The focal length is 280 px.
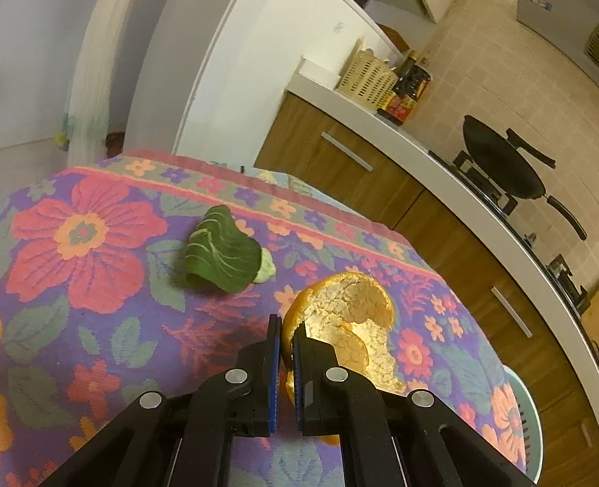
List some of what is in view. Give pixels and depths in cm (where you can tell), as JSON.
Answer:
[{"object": "floral-clothed bench", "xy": [64, 316], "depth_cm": 10.7}, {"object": "black wok", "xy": [503, 160], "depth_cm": 51.5}, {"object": "white counter", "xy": [412, 136]}, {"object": "doorway", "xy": [21, 69]}]

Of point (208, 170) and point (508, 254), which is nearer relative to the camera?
point (208, 170)

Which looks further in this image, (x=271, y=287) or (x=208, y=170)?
(x=208, y=170)

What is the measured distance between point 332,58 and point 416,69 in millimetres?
390

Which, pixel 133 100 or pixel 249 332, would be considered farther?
pixel 133 100

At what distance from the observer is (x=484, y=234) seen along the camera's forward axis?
41.5 centimetres

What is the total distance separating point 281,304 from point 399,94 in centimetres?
86.5

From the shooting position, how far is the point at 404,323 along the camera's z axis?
0.774 ft

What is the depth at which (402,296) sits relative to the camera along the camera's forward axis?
10.51 inches

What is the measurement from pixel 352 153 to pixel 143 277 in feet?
1.617

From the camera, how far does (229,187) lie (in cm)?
26.8

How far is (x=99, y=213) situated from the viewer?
169 millimetres

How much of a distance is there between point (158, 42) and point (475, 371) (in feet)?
2.882

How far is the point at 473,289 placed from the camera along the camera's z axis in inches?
17.94

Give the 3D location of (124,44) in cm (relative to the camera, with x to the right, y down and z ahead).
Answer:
(-44.8, -53.0, 46.6)

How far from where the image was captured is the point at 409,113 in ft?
2.867

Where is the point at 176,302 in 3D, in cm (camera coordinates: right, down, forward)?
(-7.5, 3.6, 15.3)

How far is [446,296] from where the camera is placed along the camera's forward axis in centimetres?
31.2
